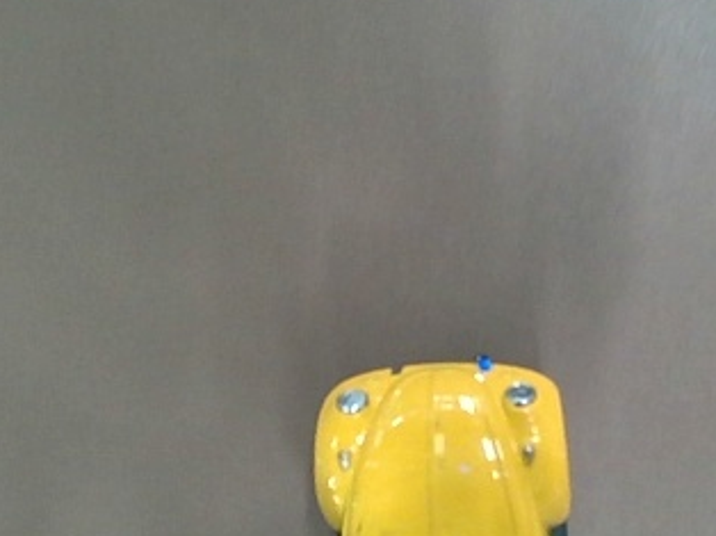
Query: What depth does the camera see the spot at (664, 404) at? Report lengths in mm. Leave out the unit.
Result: 183
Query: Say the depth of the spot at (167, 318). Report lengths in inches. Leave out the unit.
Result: 7.8
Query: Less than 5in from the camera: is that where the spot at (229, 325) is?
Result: no
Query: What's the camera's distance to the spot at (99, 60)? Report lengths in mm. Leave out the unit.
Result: 198
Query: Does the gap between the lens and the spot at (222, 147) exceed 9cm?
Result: yes
